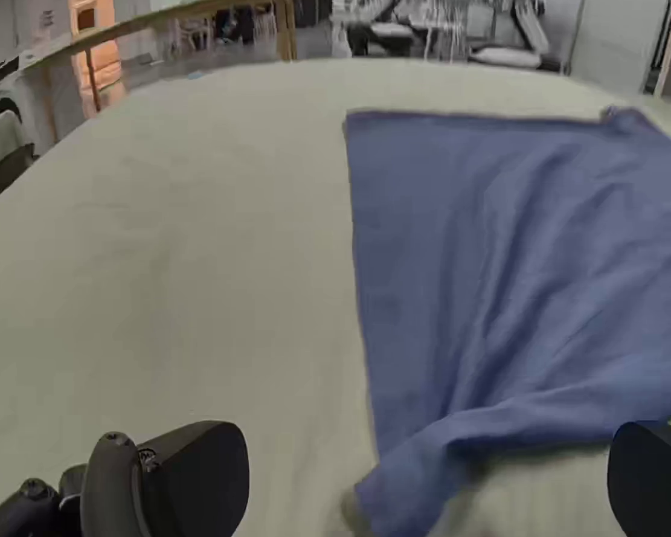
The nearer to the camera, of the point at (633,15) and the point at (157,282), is the point at (157,282).
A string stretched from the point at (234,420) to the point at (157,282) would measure 132 mm.
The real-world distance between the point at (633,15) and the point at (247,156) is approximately 3260 mm.
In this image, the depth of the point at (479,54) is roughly 2052 mm.
